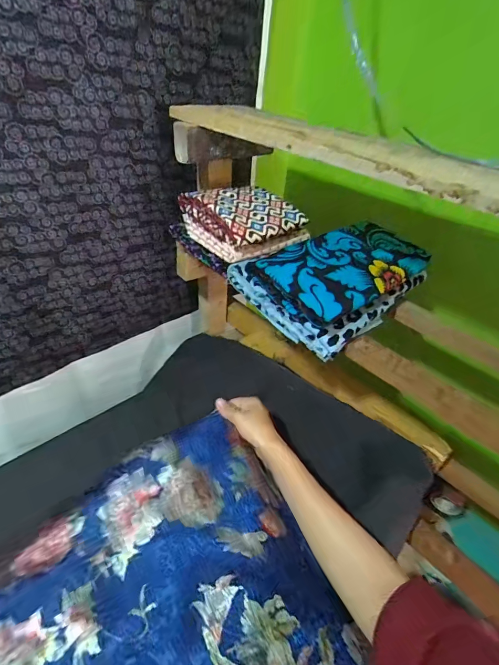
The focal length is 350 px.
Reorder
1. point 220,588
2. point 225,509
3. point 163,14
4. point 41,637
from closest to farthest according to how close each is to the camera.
point 41,637, point 220,588, point 225,509, point 163,14

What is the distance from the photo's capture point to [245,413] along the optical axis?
1.671ft

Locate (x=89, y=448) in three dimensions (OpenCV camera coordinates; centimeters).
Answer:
(-25.8, 18.8, 57.1)

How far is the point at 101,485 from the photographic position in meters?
0.394

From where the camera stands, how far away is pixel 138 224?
2.247 feet

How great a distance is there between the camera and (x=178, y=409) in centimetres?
63.2

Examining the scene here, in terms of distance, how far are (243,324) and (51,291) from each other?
1.372ft

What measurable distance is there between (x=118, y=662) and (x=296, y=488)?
0.244m

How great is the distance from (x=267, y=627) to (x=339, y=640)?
0.080m

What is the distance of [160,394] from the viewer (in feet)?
2.214

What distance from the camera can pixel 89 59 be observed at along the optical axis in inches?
19.75

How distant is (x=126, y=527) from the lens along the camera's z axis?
14.54 inches

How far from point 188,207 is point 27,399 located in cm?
51.7

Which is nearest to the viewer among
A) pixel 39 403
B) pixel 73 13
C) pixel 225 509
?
pixel 225 509

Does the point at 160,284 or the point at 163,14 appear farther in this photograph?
the point at 160,284

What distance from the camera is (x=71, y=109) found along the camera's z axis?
0.519 meters

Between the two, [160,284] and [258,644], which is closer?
[258,644]

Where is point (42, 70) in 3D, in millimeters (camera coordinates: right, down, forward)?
(-279, -352, 475)

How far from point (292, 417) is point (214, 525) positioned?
375mm

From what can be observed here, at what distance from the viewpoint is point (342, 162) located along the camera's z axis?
0.395m

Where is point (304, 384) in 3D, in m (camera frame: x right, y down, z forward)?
(0.109, 0.102, 0.699)

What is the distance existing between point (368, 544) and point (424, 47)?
2.202 feet

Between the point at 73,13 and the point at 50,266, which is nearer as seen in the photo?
the point at 73,13
